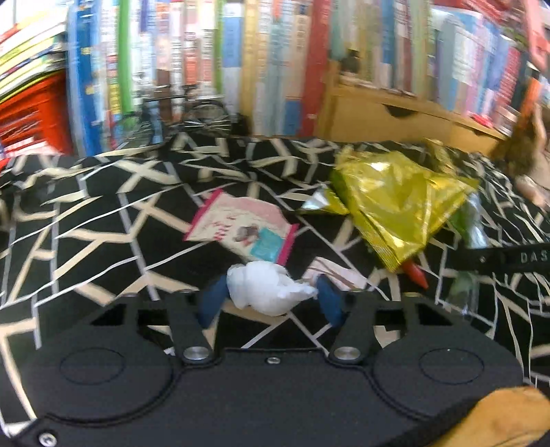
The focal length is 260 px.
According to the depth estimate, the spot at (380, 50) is 13.1 in from the camera.
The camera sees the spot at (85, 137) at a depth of 10.9 in.
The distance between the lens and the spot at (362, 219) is 8.8 in.
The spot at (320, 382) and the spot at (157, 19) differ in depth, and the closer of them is the spot at (320, 382).
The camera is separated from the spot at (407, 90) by 15.2 in.
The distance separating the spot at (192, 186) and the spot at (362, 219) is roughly 6.7 in.
